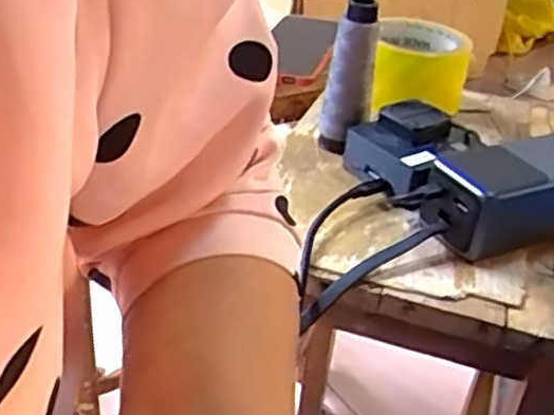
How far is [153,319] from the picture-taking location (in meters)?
0.256

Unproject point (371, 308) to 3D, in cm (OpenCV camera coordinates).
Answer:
(5.6, 6.0, 42.8)

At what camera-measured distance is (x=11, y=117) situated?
0.136 m

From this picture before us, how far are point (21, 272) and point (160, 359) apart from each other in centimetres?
10.3

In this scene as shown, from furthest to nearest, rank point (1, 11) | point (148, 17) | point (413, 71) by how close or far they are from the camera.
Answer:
point (413, 71) → point (148, 17) → point (1, 11)

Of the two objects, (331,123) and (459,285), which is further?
(331,123)

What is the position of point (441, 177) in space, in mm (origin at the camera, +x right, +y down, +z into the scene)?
(102, -18, 450)

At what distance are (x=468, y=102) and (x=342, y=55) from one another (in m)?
0.184

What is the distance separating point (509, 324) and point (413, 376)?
1.703 ft

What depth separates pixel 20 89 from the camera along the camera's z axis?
136 mm

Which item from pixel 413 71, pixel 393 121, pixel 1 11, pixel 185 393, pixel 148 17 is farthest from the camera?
pixel 413 71

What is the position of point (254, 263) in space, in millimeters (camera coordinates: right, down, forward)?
(-8, 21, 267)

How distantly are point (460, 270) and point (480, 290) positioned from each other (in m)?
0.019

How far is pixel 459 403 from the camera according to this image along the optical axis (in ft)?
2.823

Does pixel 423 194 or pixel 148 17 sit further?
pixel 423 194

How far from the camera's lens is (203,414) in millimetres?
203

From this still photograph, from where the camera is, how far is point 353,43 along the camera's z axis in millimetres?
521

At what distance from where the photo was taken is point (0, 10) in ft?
0.434

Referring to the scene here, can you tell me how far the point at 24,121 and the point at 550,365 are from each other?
0.354 m

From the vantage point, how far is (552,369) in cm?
41.2

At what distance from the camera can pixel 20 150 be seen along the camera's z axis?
138mm

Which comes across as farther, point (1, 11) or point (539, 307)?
point (539, 307)

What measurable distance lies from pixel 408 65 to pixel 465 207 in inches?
8.32
